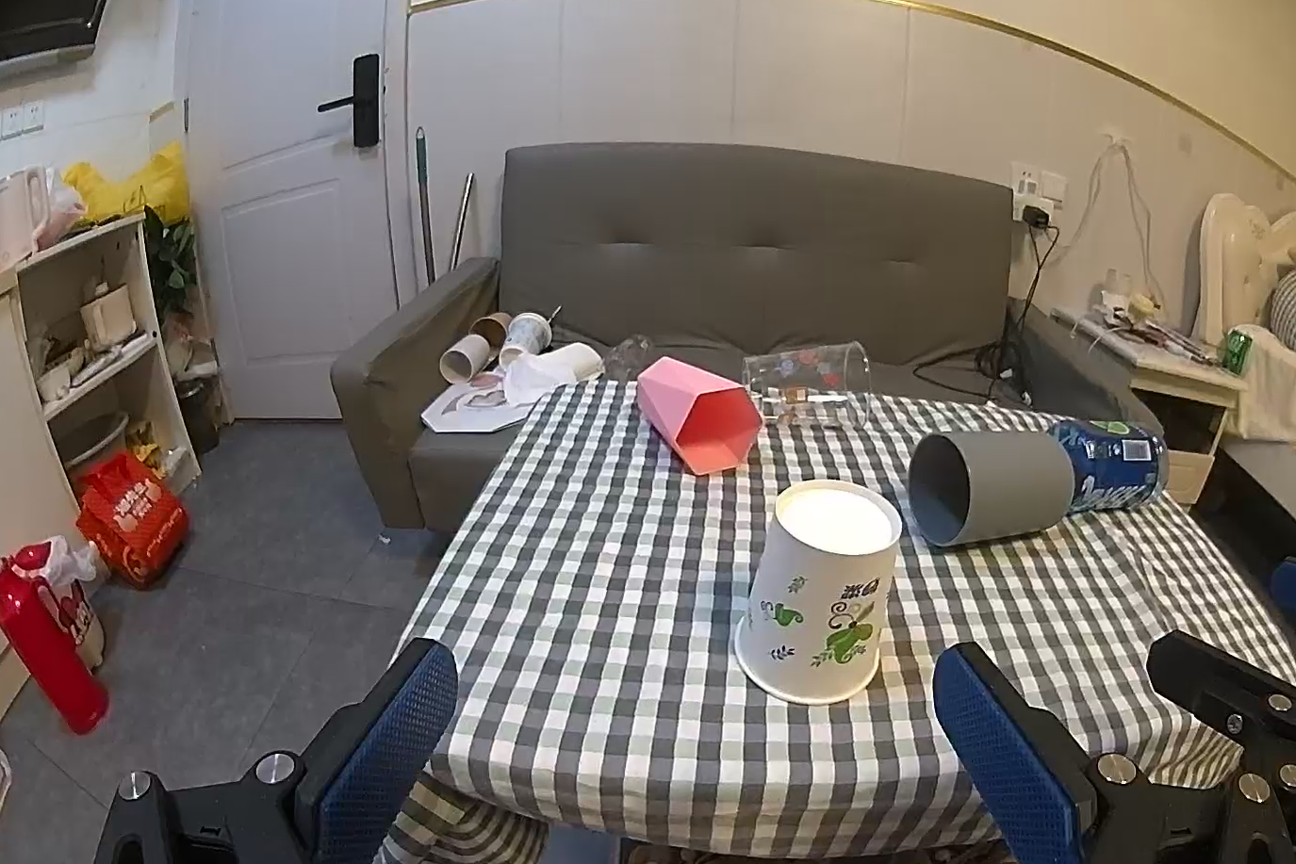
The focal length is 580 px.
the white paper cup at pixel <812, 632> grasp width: 5.9 centimeters.
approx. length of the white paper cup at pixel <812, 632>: 10.1 centimeters.
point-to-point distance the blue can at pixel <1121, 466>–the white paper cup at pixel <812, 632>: 30.8 centimeters.
